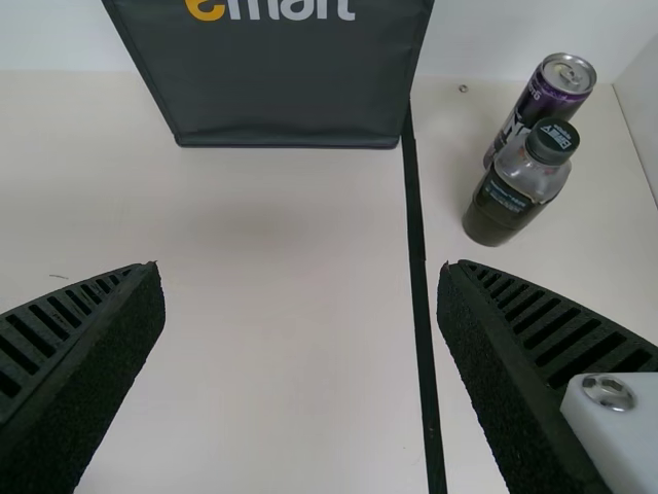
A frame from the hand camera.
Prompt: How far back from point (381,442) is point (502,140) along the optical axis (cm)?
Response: 8.3

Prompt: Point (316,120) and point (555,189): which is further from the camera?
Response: point (316,120)

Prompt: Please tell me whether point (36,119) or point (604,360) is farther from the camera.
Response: point (36,119)

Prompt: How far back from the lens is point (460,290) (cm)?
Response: 9.8

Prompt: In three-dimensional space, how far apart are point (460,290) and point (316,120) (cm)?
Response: 42.9

